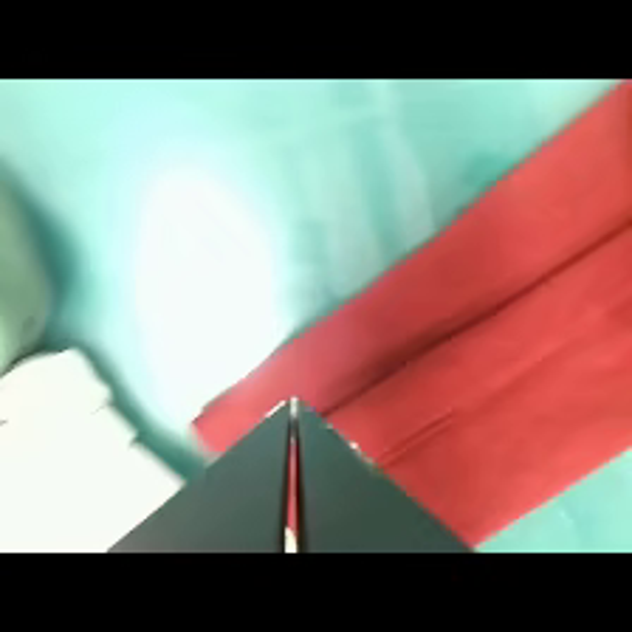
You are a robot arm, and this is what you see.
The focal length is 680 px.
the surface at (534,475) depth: 14.8 in
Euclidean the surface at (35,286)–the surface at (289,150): 6.1 in
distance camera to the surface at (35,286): 13.5 in
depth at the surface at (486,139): 14.7 in
